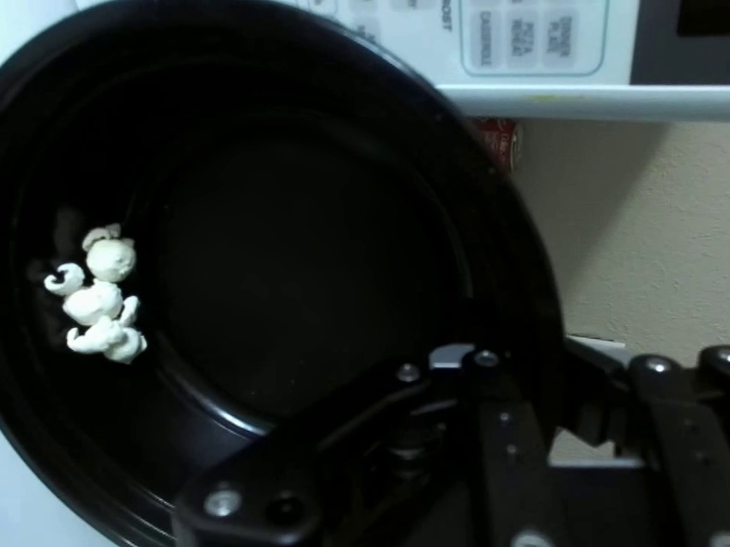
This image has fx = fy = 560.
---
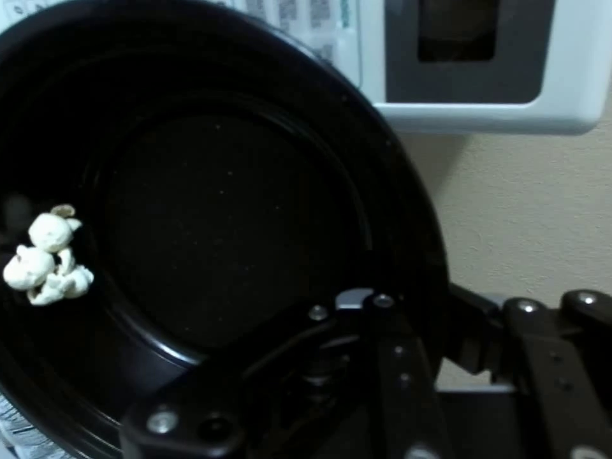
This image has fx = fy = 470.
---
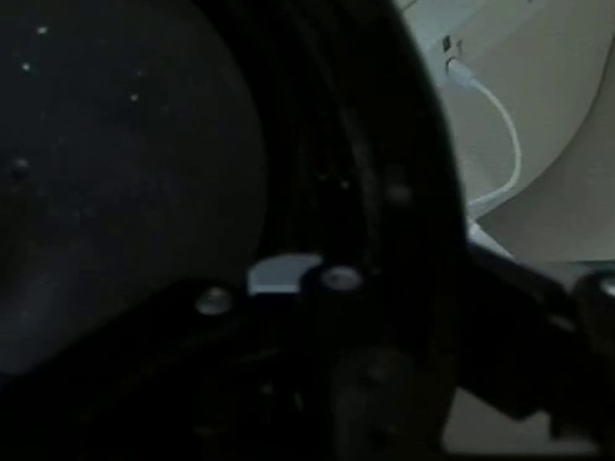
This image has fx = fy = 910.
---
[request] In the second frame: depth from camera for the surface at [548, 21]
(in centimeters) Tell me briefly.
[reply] The z-distance from the camera to the surface at [548, 21] is 13.9 cm.
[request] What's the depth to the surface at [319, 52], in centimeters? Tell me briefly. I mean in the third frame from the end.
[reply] The estimated depth of the surface at [319, 52] from the camera is 12.4 cm.
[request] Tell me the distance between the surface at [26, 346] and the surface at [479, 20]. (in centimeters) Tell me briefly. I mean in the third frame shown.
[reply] The estimated distance from the surface at [479, 20] to the surface at [26, 346] is 41.1 cm.
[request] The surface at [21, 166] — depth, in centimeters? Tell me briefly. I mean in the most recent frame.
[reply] Looking through the camera, the surface at [21, 166] is about 18.6 cm away.
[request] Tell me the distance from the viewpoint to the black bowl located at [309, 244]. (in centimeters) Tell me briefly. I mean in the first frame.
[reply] The z-distance from the camera to the black bowl located at [309, 244] is 18.6 cm.
